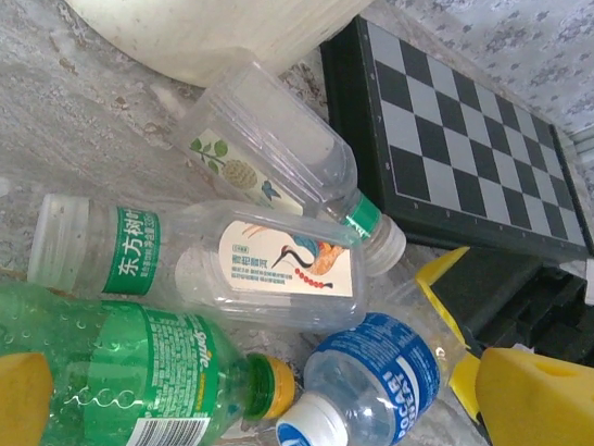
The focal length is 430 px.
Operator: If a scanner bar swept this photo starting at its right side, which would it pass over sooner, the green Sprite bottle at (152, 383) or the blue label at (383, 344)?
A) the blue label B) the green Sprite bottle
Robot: A
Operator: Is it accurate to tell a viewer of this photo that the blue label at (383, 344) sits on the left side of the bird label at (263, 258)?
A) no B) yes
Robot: A
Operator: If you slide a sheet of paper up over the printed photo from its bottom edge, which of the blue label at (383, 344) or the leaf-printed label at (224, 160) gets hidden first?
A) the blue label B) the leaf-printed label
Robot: A
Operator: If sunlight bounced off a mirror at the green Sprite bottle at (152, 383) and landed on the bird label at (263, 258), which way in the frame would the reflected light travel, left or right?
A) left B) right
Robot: B
